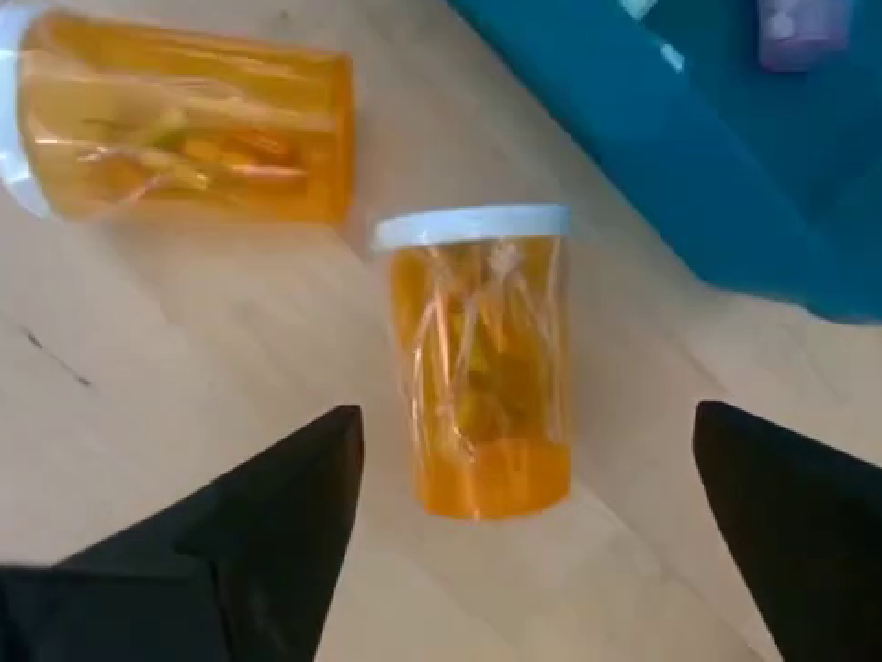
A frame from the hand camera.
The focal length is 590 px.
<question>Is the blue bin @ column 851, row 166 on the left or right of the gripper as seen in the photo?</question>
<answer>Right.</answer>
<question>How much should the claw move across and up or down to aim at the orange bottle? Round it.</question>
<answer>Left by 1cm, up by 1cm.</answer>
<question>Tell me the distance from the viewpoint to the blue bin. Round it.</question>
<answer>17cm.</answer>
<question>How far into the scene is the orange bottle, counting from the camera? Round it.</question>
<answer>12cm.</answer>
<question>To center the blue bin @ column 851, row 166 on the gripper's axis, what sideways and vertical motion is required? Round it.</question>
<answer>Right by 10cm, up by 4cm.</answer>
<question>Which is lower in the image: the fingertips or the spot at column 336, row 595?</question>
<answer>The spot at column 336, row 595.</answer>
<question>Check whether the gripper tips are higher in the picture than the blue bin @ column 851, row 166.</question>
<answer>No.</answer>
